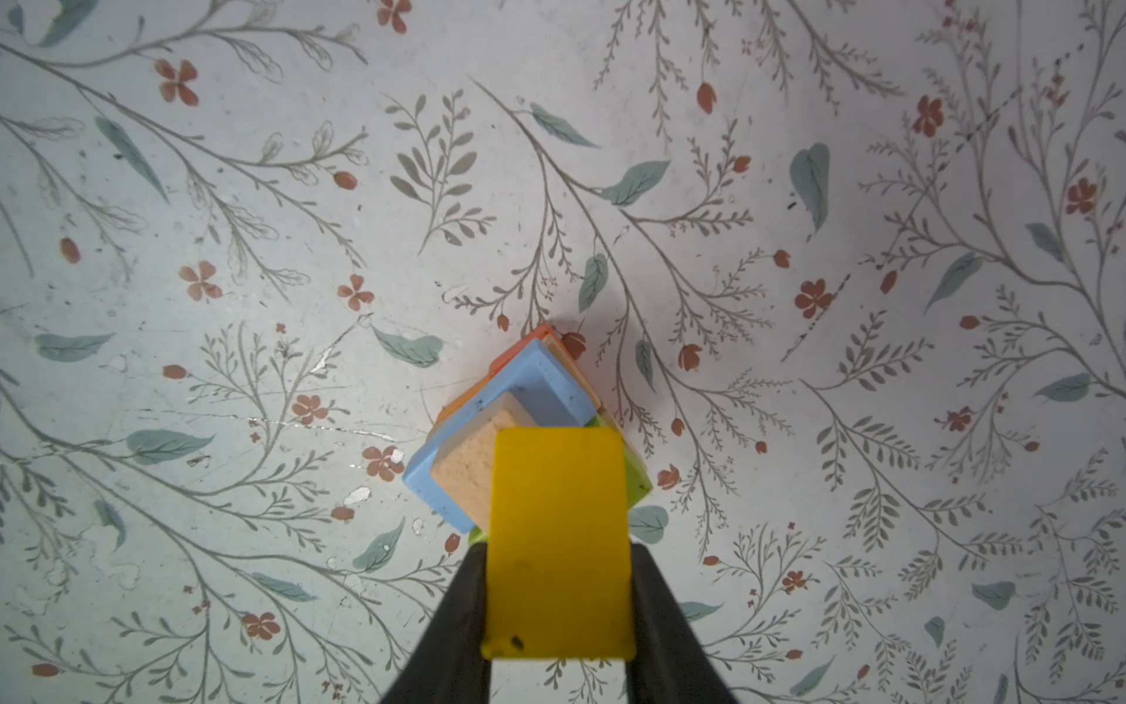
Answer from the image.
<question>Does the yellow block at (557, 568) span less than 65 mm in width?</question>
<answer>Yep</answer>
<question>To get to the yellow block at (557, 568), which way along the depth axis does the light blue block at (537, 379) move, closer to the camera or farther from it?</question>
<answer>Closer</answer>
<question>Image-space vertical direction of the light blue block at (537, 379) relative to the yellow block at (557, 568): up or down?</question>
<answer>Up</answer>
